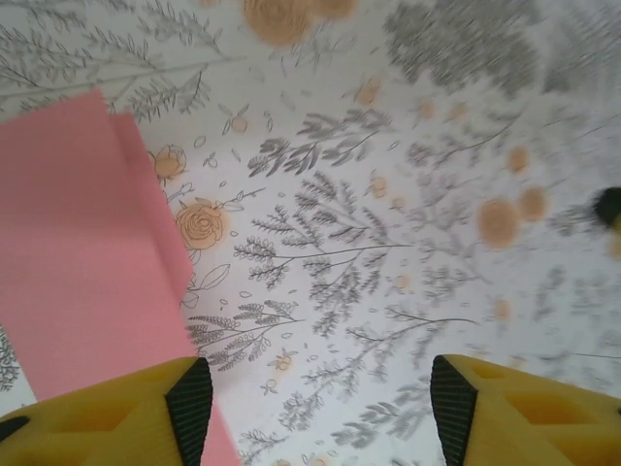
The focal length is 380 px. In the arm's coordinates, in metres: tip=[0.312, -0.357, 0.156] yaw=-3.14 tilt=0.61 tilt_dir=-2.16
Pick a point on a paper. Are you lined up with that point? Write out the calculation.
Paper: at (78, 252)
Going straight down, the gripper lands at: (235, 302)
Gap right in the picture: about -0.079 m
Gap up in the picture: about 0.031 m
Picture right, in the arm's axes = (cos(yaw), sin(yaw)) = (cos(-3.14), sin(-3.14)) = (-1.000, -0.002)
Picture up, in the arm's axes = (-sin(yaw), cos(yaw)) = (0.002, -1.000)
Move = gap right * picture right + gap up * picture up = -0.079 * (-1.000, -0.002) + 0.031 * (0.002, -1.000) = (0.079, -0.031) m
Target = tip + move = (0.312, -0.357) + (0.079, -0.031) = (0.391, -0.388) m
Length of the move = sqrt(0.079^2 + (-0.031)^2) = 0.085 m
Lined up (within 0.02 m)? 0.085 >= 0.02, so no
